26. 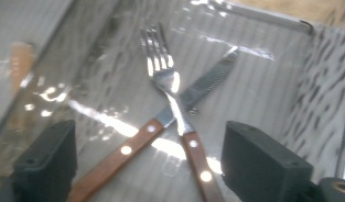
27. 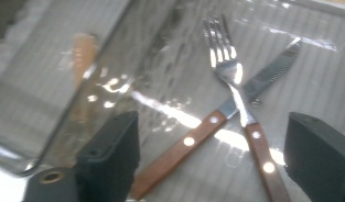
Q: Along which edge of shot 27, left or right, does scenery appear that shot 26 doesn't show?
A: left
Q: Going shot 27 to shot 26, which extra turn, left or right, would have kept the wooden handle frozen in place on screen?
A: left
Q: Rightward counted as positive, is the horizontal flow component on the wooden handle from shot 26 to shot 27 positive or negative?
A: positive
